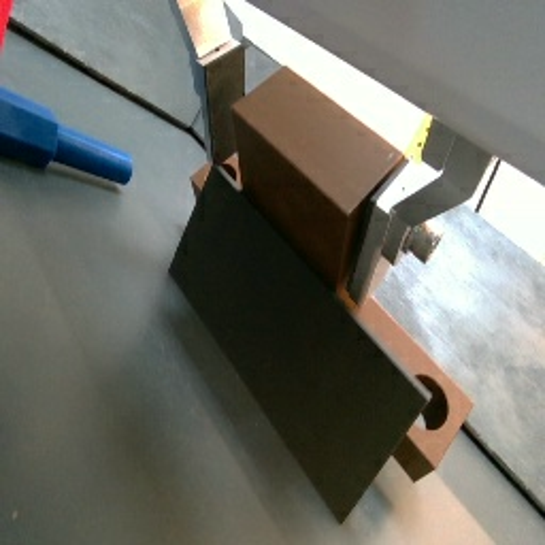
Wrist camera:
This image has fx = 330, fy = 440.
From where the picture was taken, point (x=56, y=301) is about 0.11 metres away.
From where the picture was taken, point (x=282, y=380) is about 0.14 metres away.
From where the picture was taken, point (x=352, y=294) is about 0.13 metres away.
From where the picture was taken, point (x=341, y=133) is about 0.12 metres away.
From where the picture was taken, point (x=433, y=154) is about 0.09 metres away.
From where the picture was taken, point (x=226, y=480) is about 0.10 metres away.
